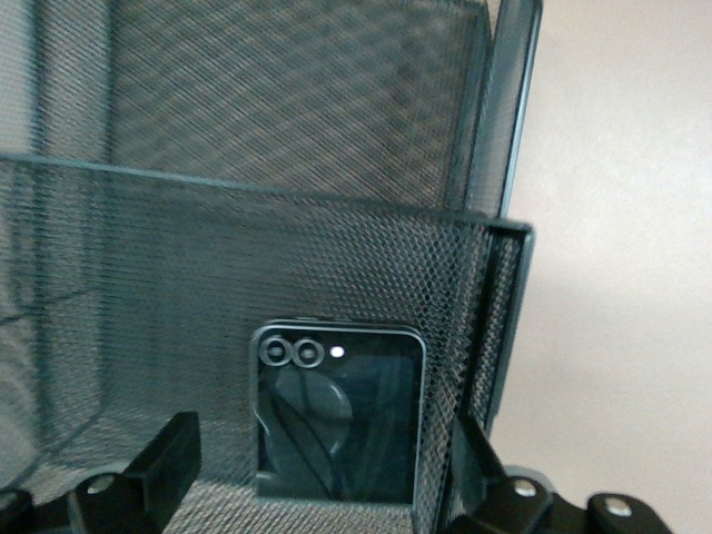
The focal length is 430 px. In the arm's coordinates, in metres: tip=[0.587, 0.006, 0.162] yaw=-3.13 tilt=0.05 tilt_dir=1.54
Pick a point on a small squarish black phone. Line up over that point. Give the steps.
Small squarish black phone: pixel (339, 414)
Going straight down, the gripper lands at: (333, 397)
Gap right in the picture ≈ 0.003 m
Gap up in the picture ≈ -0.008 m
Picture right, in the arm's axes = (cos(yaw), sin(yaw)) = (cos(-3.13), sin(-3.13)) = (-1.000, -0.012)
Picture up, in the arm's axes = (-sin(yaw), cos(yaw)) = (0.012, -1.000)
Move = gap right * picture right + gap up * picture up = 0.003 * (-1.000, -0.012) + (-0.008) * (0.012, -1.000) = (-0.003, 0.008) m
Goal = tip + move = (0.587, 0.006) + (-0.003, 0.008) = (0.584, 0.014) m
Length of the move = sqrt((-0.003)^2 + 0.008^2) = 0.009 m
Already lined up (within 0.02 m)? 0.009 < 0.02, so yes
